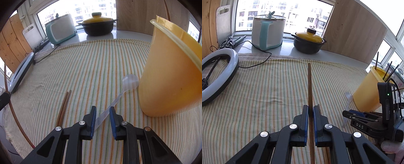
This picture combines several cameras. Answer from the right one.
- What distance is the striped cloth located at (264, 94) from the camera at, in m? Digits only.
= 0.234
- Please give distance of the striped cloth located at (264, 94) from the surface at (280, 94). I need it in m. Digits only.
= 0.044
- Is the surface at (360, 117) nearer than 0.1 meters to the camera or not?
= No
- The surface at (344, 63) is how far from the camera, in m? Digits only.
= 0.529
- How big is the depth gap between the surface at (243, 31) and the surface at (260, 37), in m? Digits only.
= 0.156
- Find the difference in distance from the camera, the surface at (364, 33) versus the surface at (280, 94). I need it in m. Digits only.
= 0.258
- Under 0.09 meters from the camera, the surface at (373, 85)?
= No
